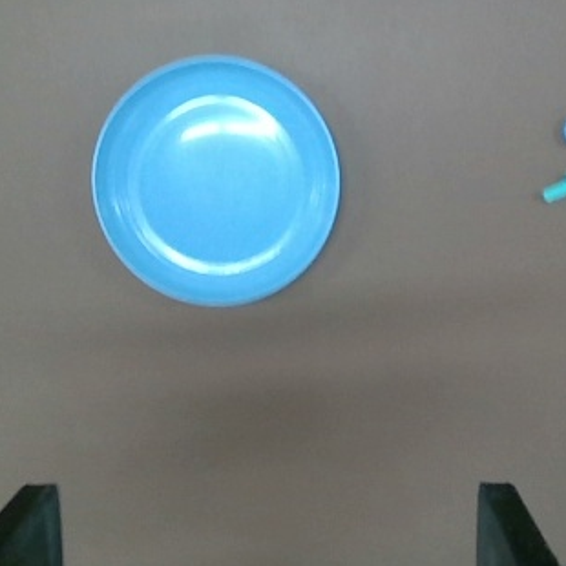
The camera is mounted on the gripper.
Q1. I'm wondering whether the blue plate located at (214, 168) is less wide than 30 cm. Format: JSON
A1. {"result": true}

